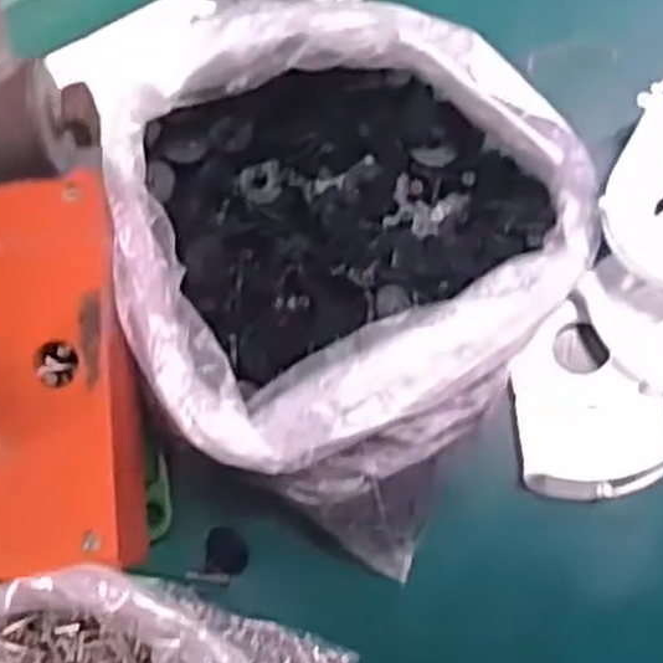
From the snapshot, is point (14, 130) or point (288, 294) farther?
point (288, 294)

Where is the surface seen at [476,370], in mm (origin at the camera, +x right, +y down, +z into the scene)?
(56, 16, 382)

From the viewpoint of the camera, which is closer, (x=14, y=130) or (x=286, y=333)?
(x=14, y=130)

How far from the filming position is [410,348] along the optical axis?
0.378 meters

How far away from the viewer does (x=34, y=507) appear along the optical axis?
34.8 cm

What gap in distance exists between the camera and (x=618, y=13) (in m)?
0.443

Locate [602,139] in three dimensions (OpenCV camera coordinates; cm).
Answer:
(11.7, -8.2, 43.5)

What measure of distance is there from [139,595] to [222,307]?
0.433 feet

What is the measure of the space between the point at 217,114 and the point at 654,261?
19.0 centimetres

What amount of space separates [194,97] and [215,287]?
7.6cm

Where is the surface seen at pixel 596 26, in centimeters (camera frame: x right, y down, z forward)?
(11.6, -13.2, 44.4)

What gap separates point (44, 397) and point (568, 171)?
224 millimetres

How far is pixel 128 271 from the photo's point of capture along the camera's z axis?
379mm

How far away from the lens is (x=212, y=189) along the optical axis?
425 millimetres

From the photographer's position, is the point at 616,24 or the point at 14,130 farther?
the point at 616,24

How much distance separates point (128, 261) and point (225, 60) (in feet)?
0.288

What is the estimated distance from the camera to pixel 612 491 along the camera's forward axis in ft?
1.289

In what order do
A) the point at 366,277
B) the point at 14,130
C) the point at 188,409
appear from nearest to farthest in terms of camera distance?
the point at 14,130
the point at 188,409
the point at 366,277

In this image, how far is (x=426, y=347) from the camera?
379mm

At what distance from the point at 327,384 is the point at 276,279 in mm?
62

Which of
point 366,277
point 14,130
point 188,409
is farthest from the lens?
point 366,277

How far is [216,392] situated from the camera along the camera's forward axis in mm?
370

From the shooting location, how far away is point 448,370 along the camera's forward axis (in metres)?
0.377
